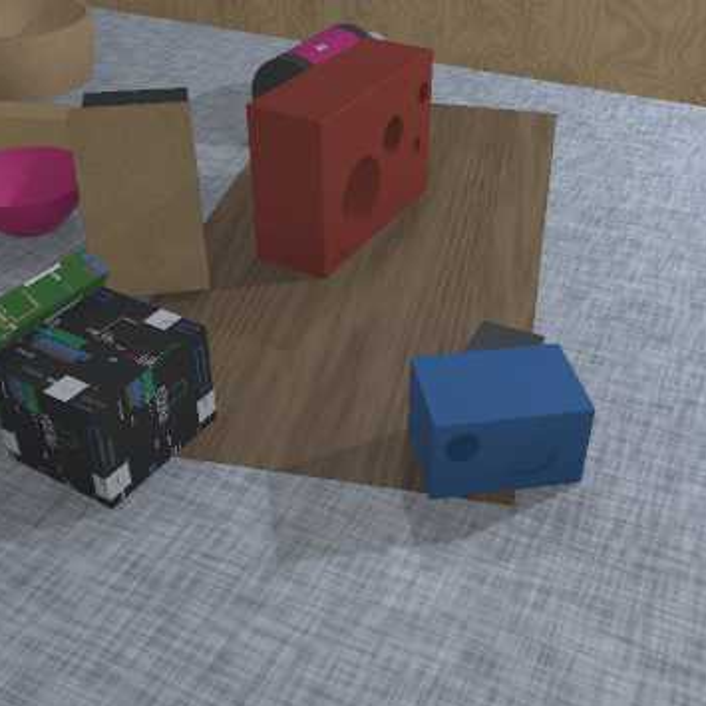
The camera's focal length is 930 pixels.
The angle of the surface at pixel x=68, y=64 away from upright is 11 deg.
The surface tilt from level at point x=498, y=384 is 0 deg.
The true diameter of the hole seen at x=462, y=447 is 1.7 centimeters.
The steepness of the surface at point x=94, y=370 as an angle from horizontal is 0 deg.
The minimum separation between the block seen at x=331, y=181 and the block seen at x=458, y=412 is 15.7 centimeters.
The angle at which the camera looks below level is 36 deg.
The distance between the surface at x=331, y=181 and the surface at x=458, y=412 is 21.1 centimeters.
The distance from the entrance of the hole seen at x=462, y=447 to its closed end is 1.5 centimeters.
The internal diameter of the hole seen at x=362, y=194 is 5.1 centimeters.
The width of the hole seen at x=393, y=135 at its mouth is 2.7 centimeters.
